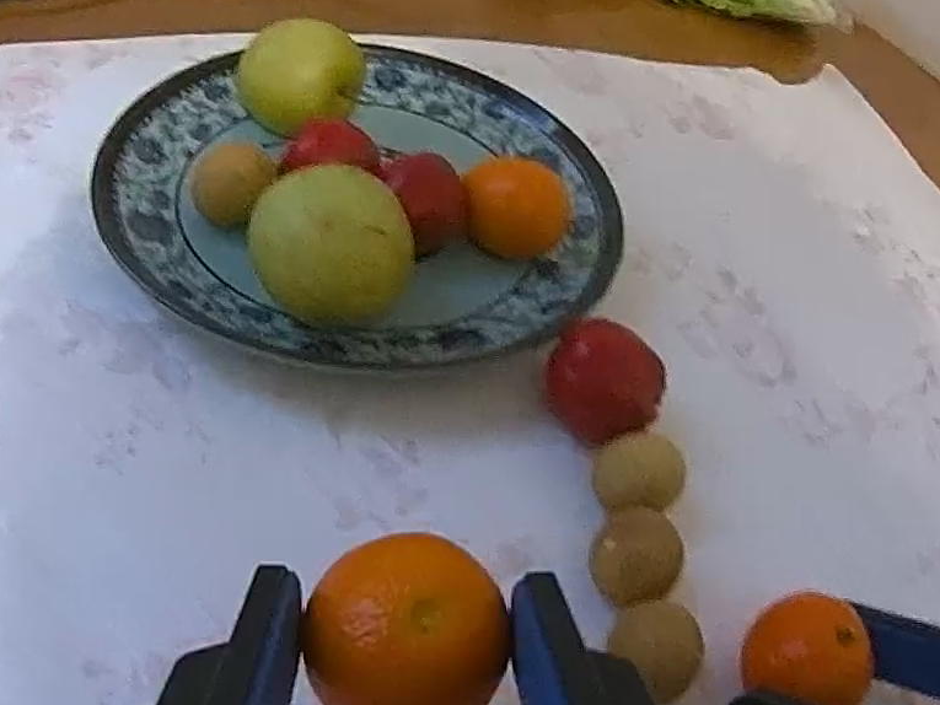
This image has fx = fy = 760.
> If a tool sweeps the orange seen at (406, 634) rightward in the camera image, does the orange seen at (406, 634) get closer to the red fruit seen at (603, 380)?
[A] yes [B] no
A
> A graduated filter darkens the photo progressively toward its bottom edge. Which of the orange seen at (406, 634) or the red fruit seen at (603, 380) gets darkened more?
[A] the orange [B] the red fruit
A
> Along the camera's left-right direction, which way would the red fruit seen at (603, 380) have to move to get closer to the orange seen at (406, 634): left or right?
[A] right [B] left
B
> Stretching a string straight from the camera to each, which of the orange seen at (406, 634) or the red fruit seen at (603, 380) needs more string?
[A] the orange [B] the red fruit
B
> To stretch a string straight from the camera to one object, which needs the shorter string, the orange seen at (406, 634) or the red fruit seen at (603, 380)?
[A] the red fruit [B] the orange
B
